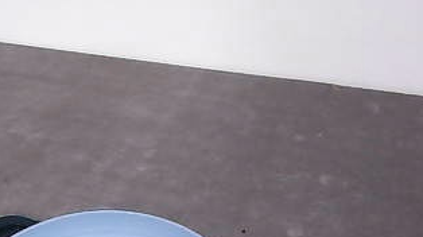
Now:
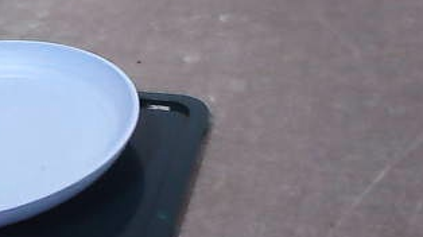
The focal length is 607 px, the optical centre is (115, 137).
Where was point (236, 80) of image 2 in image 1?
out of view
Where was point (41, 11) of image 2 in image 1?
[147, 150]
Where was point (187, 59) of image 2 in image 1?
[291, 234]
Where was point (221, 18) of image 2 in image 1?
[322, 179]
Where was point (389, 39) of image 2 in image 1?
out of view
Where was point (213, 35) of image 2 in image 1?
[314, 203]
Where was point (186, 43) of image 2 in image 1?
[288, 211]
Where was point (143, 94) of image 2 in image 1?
out of view
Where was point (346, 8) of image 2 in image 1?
out of view
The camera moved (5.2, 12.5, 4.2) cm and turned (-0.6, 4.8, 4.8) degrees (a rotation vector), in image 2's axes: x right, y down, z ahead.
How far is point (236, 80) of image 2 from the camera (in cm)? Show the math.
In image 1: out of view, so can't triangulate
Depth by eye ≈ 44.3 cm
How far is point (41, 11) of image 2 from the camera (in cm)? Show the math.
In image 1: (147, 150)
Lens distortion: small
Corrected for the turn = (147, 150) rotated by (0.6, -4.8, -4.8) degrees = (97, 143)
Shift in y = 143 - 11 = 132 px
Pixels from centre = 143 - 137 = 6 px
Depth = (focal length × move down - pixels from centre × move ahead) / shift = (607 × 12.5 - 6 × 4.2) / 132 = (7587.5 - 25.2) / 132 = 7562.3 / 132 = 57.3 cm
